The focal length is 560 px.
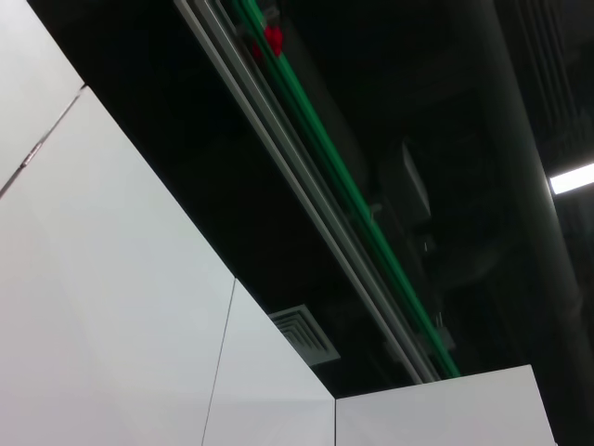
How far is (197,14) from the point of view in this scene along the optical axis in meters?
1.843

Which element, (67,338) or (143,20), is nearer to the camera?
(67,338)

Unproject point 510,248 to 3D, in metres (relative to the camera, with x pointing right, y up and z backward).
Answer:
(1.097, -0.111, -2.839)

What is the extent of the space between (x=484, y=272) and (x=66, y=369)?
2667 mm

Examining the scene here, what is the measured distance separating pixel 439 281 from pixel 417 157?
789 mm

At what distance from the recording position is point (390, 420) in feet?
3.582

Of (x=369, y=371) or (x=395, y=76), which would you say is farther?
(x=369, y=371)

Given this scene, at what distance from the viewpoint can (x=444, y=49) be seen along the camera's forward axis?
221.5 centimetres

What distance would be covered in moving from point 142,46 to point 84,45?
20.6 centimetres

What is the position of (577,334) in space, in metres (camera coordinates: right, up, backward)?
(1.628, -0.618, -3.242)

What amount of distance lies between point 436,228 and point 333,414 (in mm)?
1775

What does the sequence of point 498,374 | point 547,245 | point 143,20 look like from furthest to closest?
point 547,245
point 143,20
point 498,374

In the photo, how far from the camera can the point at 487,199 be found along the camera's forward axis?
2.651 meters

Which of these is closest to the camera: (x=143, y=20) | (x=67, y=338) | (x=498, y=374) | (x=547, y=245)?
(x=67, y=338)

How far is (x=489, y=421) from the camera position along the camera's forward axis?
1.018 m

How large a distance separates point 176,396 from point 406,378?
2835 mm

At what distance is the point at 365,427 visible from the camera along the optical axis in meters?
1.101

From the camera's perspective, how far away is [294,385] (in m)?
1.034

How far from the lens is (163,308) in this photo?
0.754 meters

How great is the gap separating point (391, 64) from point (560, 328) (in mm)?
1910

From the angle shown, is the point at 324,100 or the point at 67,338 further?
the point at 324,100

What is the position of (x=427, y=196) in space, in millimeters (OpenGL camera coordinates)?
(637, 139, -2646)

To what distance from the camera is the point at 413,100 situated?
2353 millimetres
